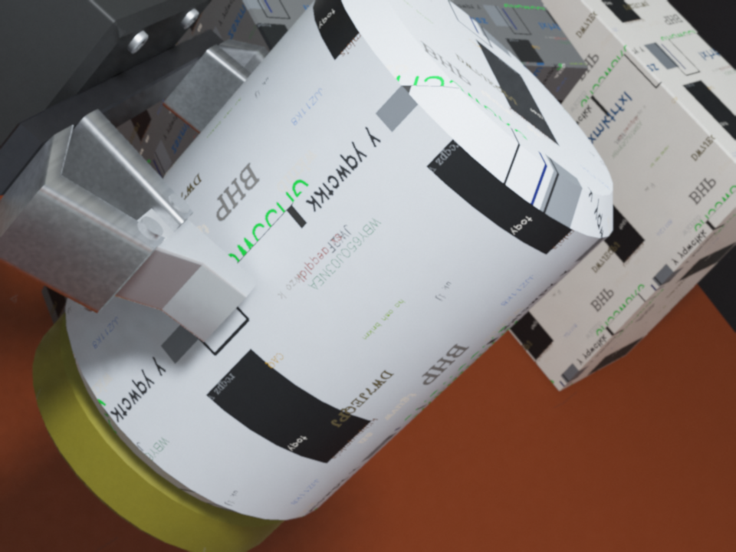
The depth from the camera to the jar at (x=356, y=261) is 24 cm.
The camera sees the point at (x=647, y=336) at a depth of 71 cm.
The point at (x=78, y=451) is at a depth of 27 cm.
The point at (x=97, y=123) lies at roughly 24 cm from the camera.
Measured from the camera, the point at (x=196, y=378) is 26 cm away.
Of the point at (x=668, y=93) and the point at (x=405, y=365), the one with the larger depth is the point at (x=668, y=93).
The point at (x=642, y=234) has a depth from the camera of 59 cm.
